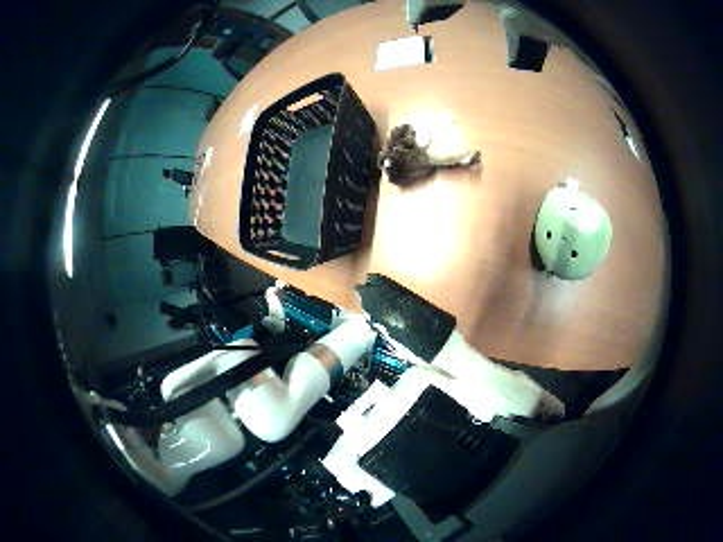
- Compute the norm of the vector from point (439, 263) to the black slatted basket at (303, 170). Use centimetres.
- 40.6 centimeters
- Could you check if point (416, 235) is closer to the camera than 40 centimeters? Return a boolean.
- True
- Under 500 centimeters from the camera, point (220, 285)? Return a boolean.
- True
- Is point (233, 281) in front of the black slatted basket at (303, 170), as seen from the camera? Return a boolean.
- False
